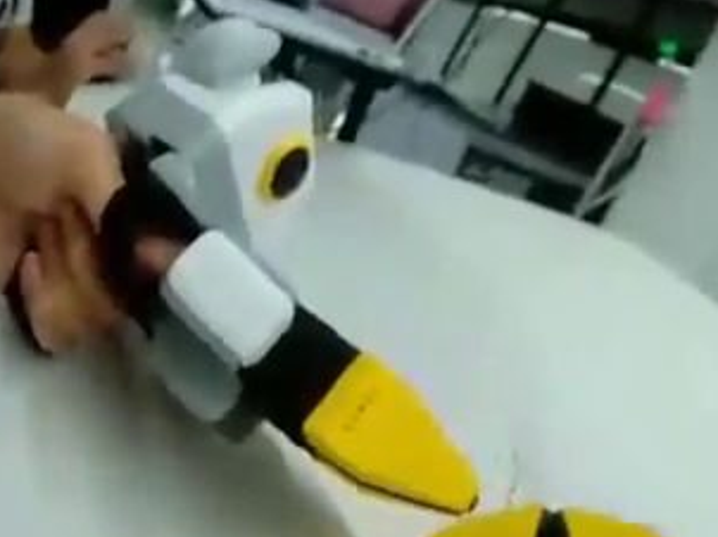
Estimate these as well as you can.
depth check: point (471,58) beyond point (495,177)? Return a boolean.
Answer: true
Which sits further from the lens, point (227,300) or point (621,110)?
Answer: I think point (621,110).
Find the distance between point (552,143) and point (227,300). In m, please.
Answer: Roughly 3.26 m.
